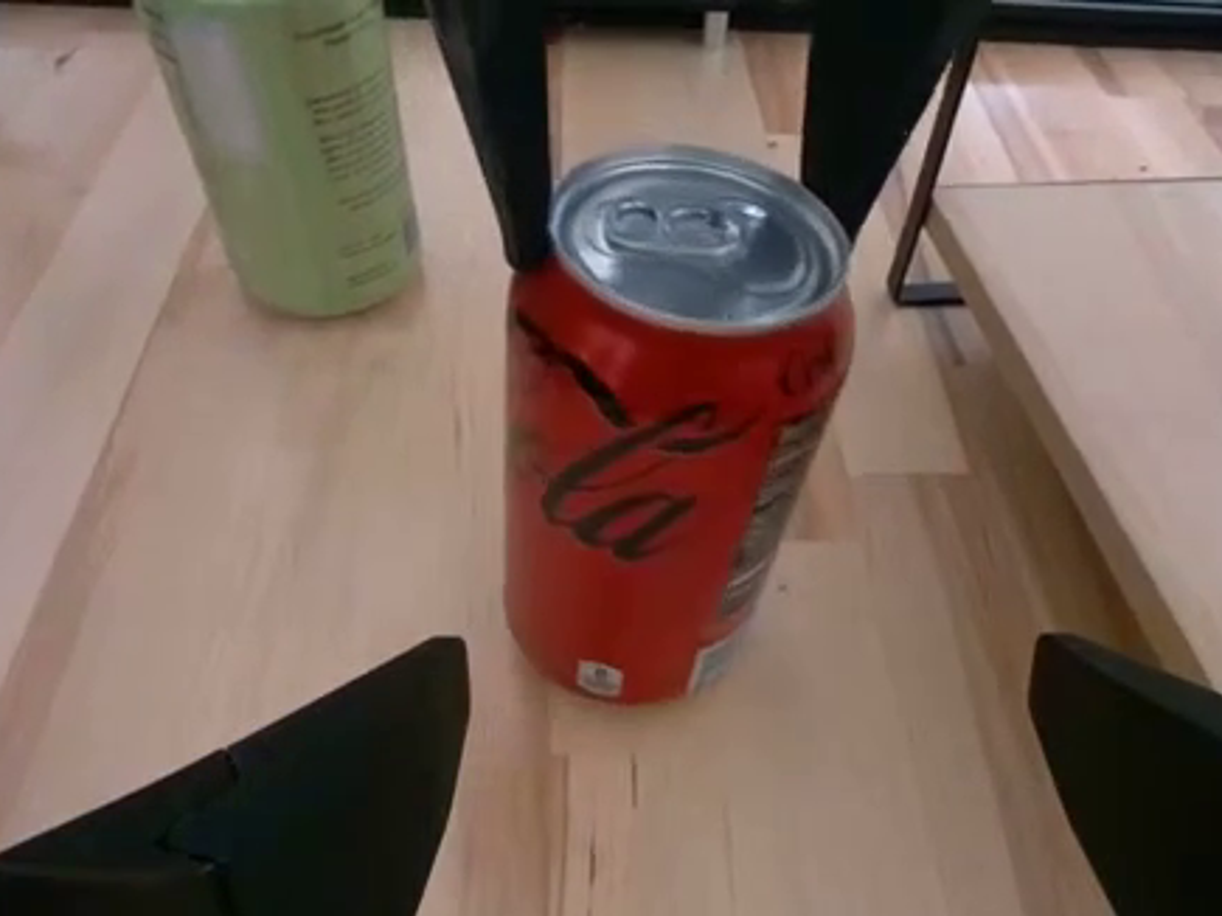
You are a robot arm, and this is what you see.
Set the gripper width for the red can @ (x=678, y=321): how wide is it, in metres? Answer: Maybe 0.059 m.
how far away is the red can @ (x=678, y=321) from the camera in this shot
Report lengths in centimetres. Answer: Looks like 14.8 cm.
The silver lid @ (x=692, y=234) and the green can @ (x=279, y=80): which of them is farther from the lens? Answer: I think the green can.
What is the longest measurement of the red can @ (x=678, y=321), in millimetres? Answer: Looks like 126 mm.
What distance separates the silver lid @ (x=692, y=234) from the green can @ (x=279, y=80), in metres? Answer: roughly 0.160 m
